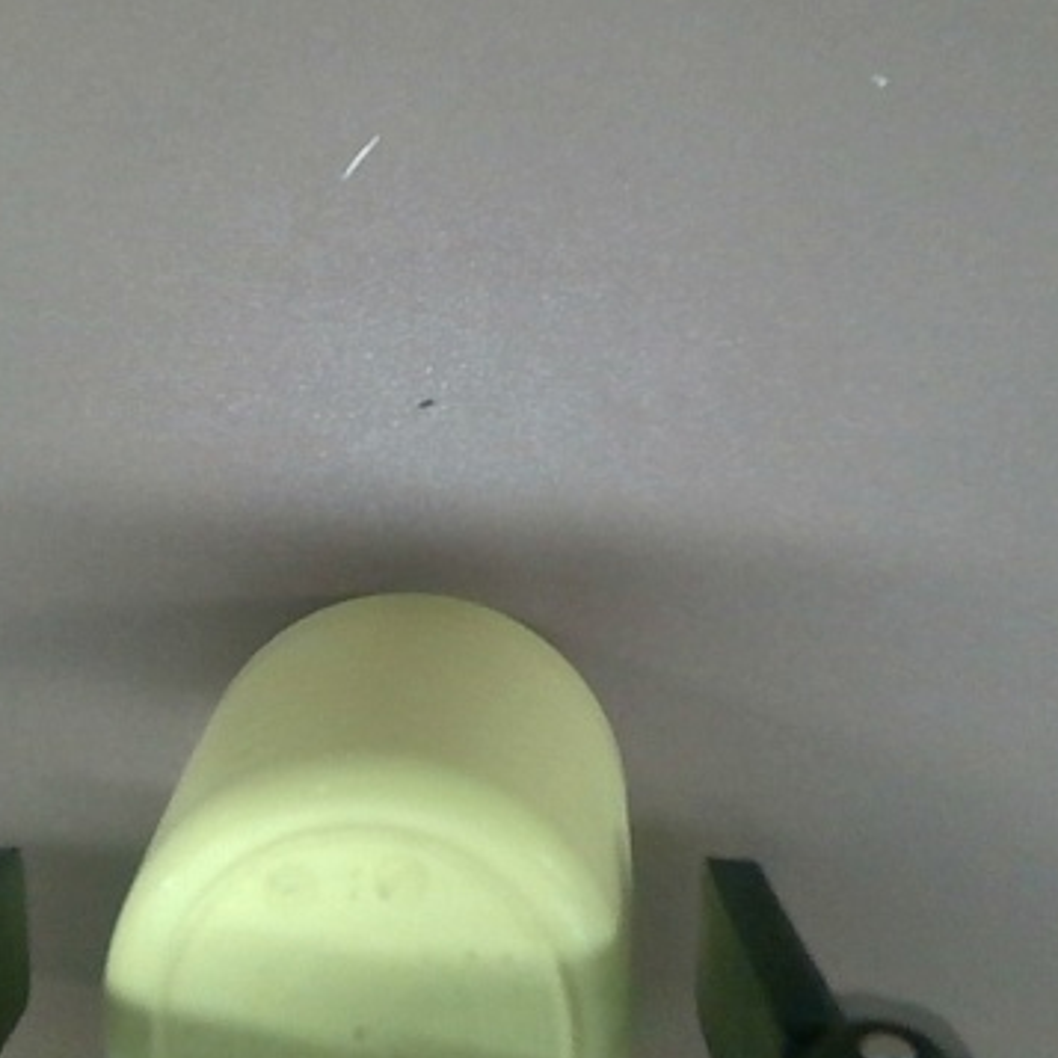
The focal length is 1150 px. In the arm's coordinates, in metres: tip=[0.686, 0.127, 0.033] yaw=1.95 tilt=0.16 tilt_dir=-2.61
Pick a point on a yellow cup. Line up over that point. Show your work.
Yellow cup: at (366, 970)
Where the gripper would land: (373, 887)
Offset right in the picture ≈ 0.003 m
Offset up in the picture ≈ 0.007 m (measured parallel to the ground, though from here the point appears below the landing spot)
Picture right, in the arm's axes = (cos(yaw), sin(yaw)) = (cos(1.95), sin(1.95)) = (-0.370, 0.929)
Picture up, in the arm's axes = (-sin(yaw), cos(yaw)) = (-0.929, -0.370)
Move = offset right × picture right + offset up × picture up = 0.003 × (-0.370, 0.929) + 0.007 × (-0.929, -0.370) = (-0.008, 0.000) m
New position = tip + move = (0.686, 0.127) + (-0.008, 0.000) = (0.678, 0.127) m
Length of the move = √((-0.008)² + 0.000²) = 0.008 m
Lined up to begin with (within 0.02 m)? 0.008 < 0.02, so yes
